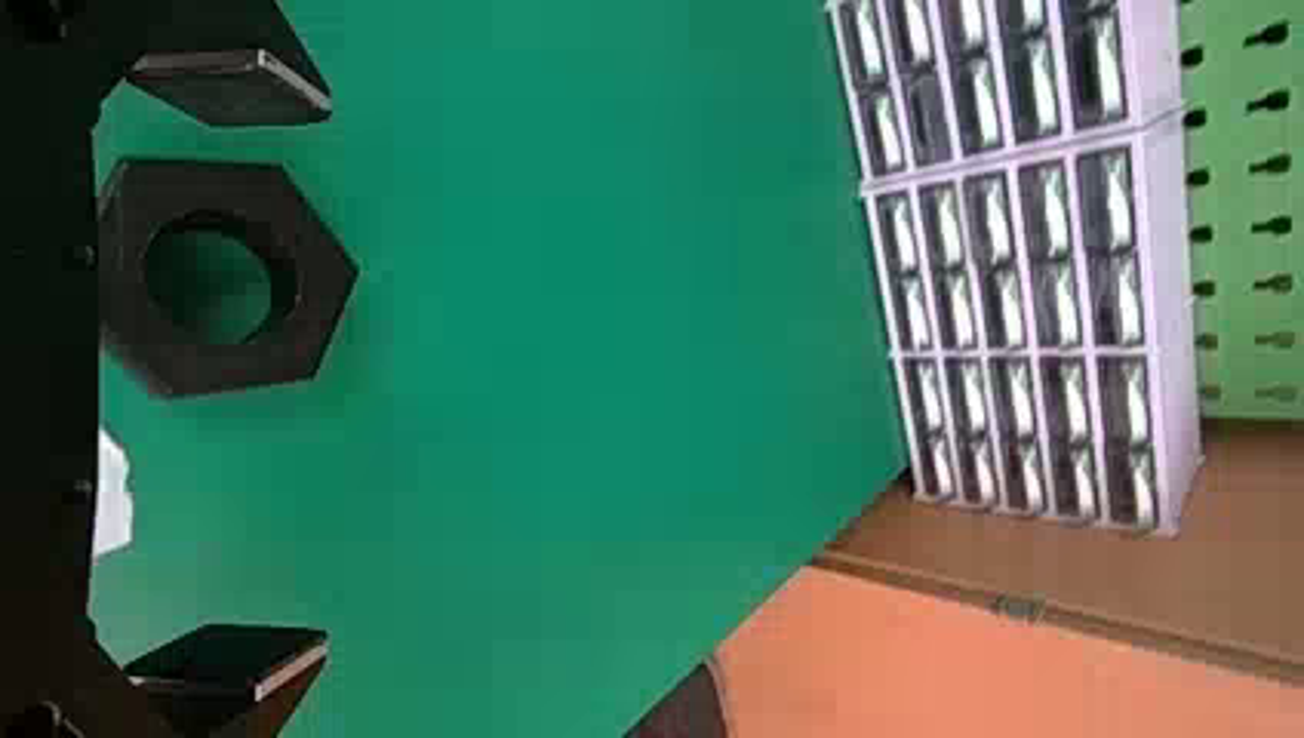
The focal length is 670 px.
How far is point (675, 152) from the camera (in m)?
0.475
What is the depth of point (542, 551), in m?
0.395
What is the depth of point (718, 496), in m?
0.499
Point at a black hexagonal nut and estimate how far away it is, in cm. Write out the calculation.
Location: (241, 201)
Endpoints: (227, 164), (227, 388)
Size in the image = 388 - 164 = 224 px
Physical size ≈ 8.6 cm
Distance from the camera = focal length · physical size / size in the image = 670 · 8.6 / 224 = 25.7 cm
